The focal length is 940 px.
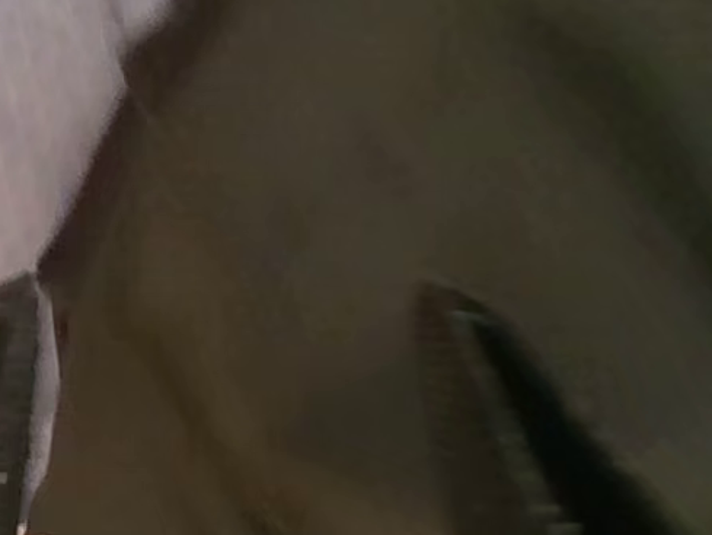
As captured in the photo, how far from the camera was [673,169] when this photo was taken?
0.651 feet

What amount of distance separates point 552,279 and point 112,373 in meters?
0.10

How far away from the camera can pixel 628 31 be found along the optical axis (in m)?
0.19

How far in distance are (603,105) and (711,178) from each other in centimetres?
2.5

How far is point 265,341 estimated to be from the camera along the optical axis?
0.21 metres

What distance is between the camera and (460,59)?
194mm

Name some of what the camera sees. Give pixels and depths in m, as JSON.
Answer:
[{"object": "garment", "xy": [527, 77], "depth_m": 0.195}]

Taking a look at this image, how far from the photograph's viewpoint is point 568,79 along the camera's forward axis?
0.640 feet

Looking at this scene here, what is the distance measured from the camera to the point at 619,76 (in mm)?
194

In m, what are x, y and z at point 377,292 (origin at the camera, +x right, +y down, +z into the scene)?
(0.004, 0.005, 0.208)

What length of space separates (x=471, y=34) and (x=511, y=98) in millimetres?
15

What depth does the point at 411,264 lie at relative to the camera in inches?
8.08

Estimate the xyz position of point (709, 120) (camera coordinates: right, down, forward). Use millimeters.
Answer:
(65, -27, 195)

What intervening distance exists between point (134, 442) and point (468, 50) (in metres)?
0.12

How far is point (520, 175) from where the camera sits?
19.9cm
